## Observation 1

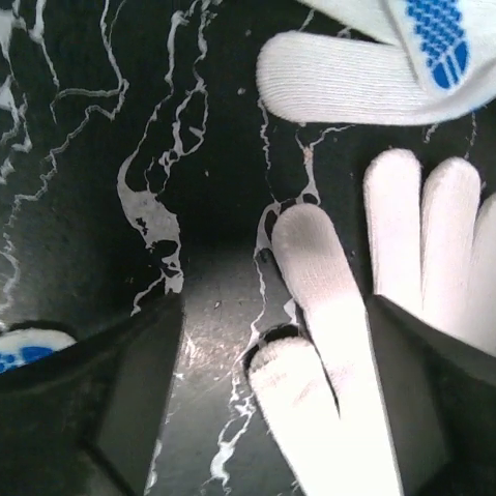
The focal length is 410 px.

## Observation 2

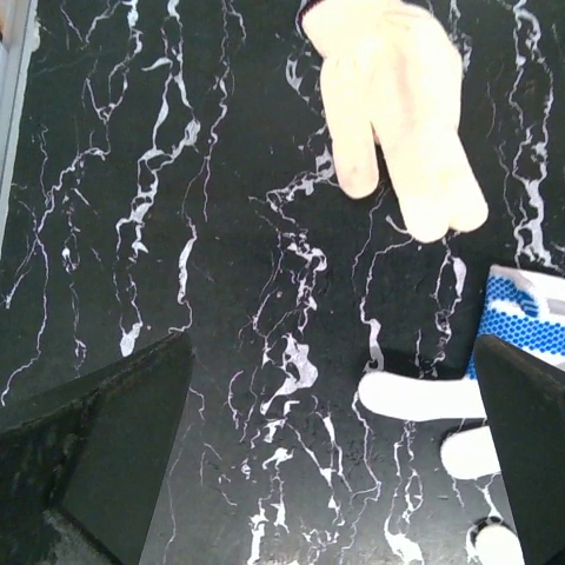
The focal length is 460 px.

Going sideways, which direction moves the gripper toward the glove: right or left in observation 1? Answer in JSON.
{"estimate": "right"}
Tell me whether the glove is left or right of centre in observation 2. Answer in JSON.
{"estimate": "right"}
